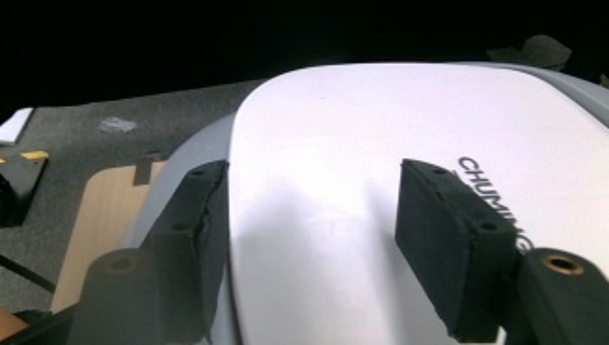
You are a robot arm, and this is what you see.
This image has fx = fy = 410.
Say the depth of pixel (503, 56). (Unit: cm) Maybe 161.6 cm.
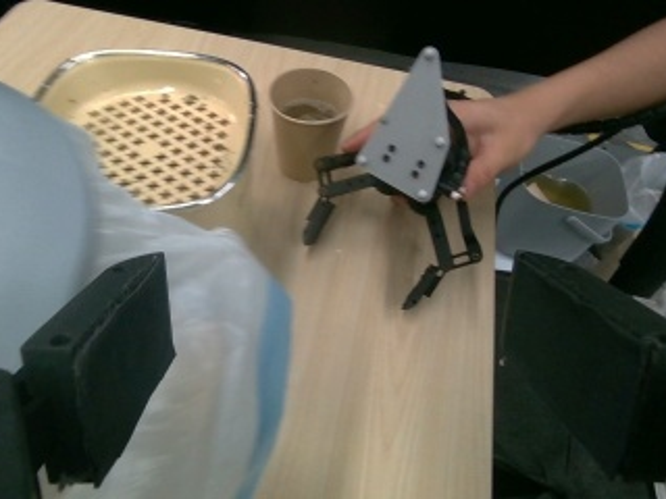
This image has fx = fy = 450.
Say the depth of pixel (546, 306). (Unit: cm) Maybe 8.6 cm.
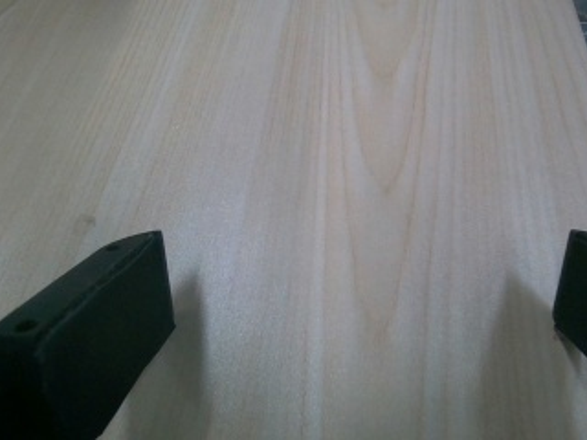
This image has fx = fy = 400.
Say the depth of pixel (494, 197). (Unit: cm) Maybe 10.9 cm.
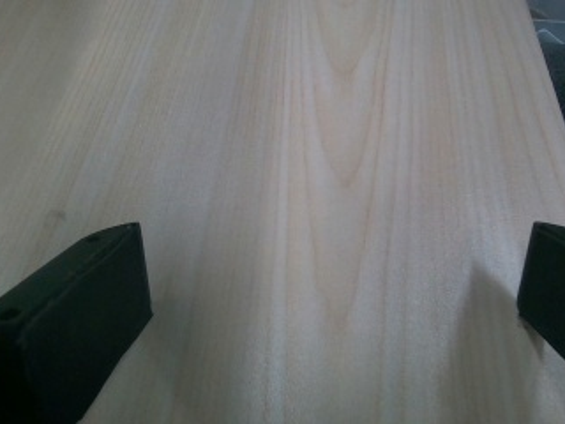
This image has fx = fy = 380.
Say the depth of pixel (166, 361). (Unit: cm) Maybe 9.3 cm.
